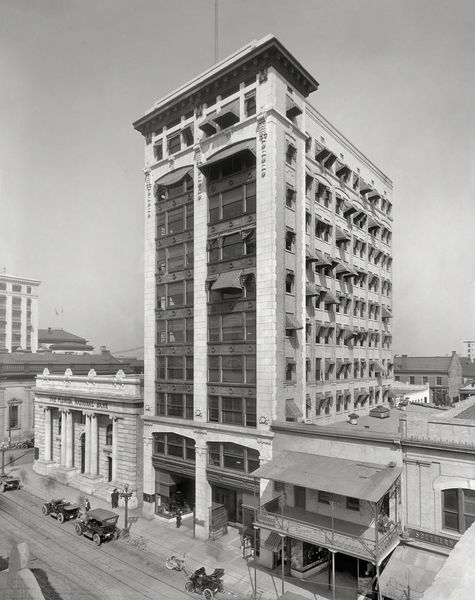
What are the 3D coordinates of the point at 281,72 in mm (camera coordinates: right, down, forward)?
(3412, -17480, 32531)

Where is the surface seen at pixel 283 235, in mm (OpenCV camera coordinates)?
(3450, -4827, 31875)

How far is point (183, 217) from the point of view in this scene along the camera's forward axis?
37.6 metres

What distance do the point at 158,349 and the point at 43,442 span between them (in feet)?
78.0

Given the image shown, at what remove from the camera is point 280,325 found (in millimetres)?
31016

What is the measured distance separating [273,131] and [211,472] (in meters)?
26.1

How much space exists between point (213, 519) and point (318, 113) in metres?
36.5

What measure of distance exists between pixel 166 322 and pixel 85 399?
1448 centimetres

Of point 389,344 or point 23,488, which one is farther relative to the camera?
point 389,344

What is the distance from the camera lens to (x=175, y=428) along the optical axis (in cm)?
3578

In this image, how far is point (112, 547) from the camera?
30.3 metres

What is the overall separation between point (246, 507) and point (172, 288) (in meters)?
19.0

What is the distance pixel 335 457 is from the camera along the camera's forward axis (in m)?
25.8

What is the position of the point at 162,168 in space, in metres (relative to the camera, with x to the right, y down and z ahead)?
(-7.03, -12.32, 39.78)

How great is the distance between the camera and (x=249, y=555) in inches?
1136

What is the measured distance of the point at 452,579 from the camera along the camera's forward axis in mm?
8359

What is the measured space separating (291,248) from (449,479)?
18.8 meters

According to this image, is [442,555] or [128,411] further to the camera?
[128,411]

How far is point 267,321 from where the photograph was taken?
99.3 feet

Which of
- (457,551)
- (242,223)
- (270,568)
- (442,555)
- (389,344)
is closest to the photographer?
(457,551)

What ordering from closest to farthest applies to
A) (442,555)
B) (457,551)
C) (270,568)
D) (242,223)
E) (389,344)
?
(457,551) < (442,555) < (270,568) < (242,223) < (389,344)

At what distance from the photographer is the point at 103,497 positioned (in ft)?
133

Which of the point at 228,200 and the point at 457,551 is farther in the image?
the point at 228,200
